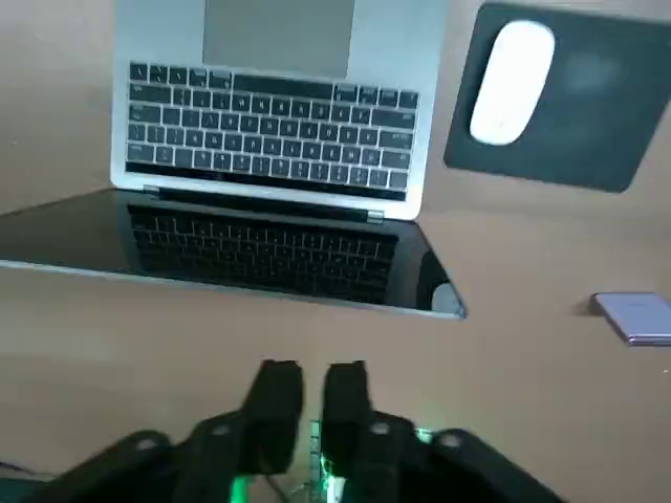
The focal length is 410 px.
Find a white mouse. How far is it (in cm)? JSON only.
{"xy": [511, 83], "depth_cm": 39.9}
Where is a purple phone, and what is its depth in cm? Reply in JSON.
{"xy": [636, 318], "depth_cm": 47.6}
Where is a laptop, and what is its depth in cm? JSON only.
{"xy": [274, 126], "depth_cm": 39.1}
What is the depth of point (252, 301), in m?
0.566
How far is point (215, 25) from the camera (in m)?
0.377
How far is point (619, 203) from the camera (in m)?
0.464
